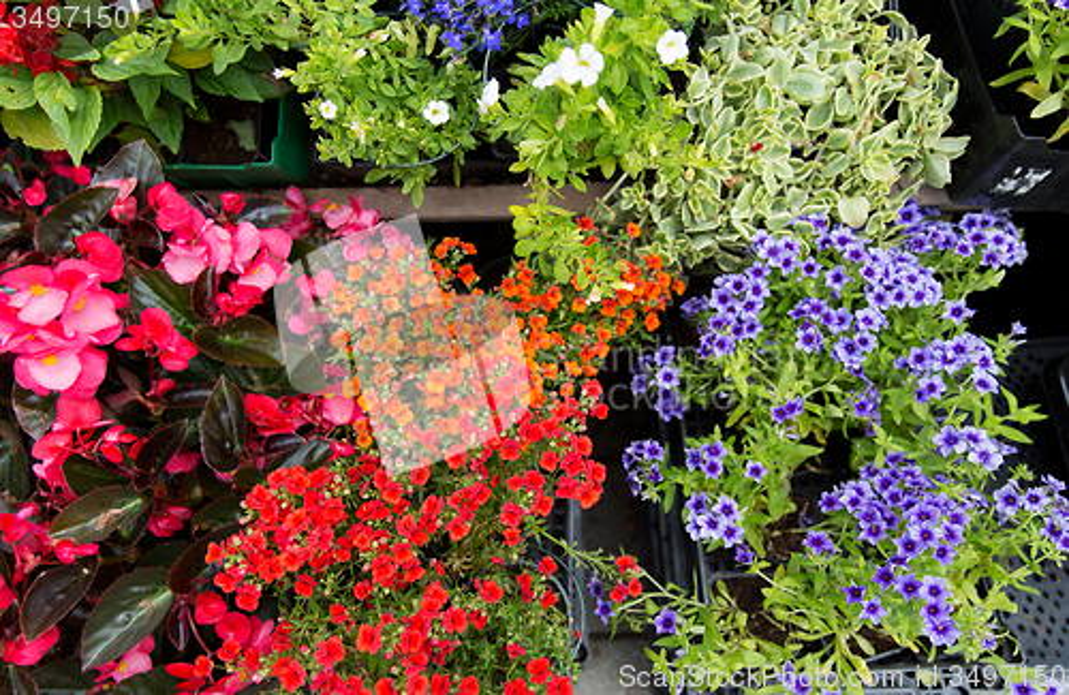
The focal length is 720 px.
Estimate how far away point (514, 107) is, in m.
0.545
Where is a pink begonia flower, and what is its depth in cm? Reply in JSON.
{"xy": [63, 371], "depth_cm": 46.5}
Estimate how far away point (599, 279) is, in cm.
55.9
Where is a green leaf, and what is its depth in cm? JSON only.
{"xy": [125, 616], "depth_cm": 47.4}
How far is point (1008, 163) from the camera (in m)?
0.642
